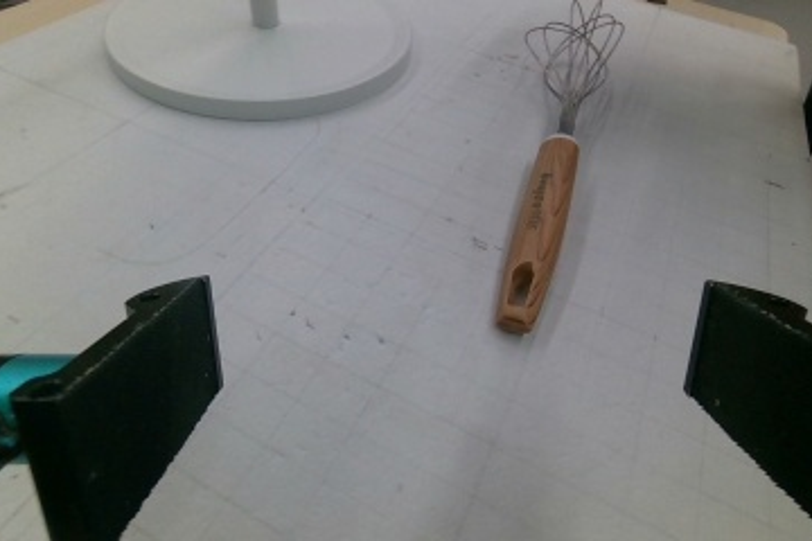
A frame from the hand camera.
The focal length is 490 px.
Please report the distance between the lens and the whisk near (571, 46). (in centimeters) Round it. roughly 40 centimeters
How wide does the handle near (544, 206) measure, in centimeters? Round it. roughly 2 centimeters
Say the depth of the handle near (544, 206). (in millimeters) roughly 233 millimeters
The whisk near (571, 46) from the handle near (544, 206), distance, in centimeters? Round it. roughly 24 centimeters
